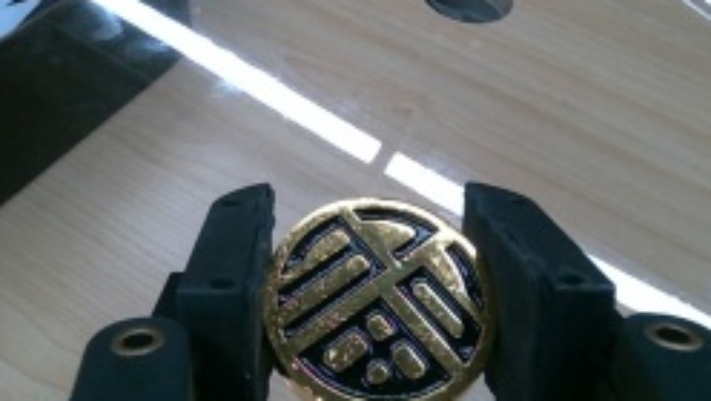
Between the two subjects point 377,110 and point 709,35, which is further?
point 709,35

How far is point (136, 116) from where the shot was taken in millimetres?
264

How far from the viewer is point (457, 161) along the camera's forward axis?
26.8 cm

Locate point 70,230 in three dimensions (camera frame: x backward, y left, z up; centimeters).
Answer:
(-22.8, 10.7, -1.1)

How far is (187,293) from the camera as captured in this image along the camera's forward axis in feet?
0.230

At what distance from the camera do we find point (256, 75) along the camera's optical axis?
0.285m

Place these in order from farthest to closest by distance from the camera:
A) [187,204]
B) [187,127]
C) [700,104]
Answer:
1. [700,104]
2. [187,127]
3. [187,204]

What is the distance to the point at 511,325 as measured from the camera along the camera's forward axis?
0.267ft

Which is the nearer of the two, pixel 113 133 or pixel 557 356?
pixel 557 356

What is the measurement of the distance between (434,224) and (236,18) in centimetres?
24.6

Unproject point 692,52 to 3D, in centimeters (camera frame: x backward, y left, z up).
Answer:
(-32.7, -17.2, 7.6)

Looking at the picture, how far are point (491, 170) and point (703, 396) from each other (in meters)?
0.211

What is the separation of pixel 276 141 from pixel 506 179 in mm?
98

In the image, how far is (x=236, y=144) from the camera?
26.1 centimetres

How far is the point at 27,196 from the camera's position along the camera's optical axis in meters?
0.234

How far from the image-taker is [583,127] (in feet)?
0.945

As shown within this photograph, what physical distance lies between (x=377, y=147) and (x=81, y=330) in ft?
0.447

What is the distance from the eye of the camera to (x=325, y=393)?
82 millimetres

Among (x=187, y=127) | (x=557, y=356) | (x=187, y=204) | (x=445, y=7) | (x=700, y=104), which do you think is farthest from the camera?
(x=445, y=7)

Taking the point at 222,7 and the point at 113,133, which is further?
the point at 222,7

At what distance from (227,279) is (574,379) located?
0.042 m

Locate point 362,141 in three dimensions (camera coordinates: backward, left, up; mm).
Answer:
(-269, -3, 25)

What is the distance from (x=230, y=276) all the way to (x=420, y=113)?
0.717 feet
